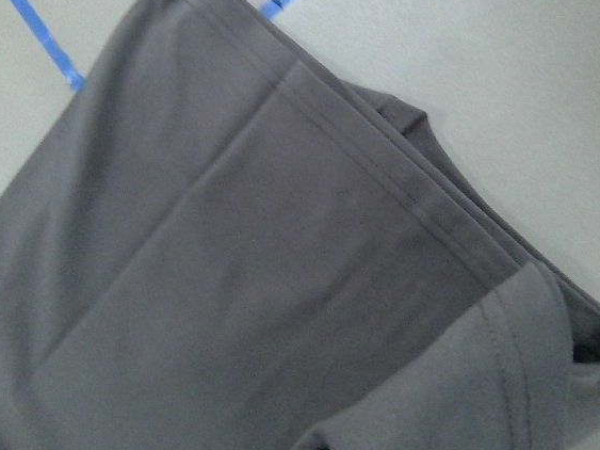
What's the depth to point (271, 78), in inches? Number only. 11.0
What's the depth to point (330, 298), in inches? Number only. 10.7
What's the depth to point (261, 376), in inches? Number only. 11.0
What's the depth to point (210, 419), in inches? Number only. 11.3
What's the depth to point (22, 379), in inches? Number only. 12.6
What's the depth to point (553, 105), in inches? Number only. 9.7
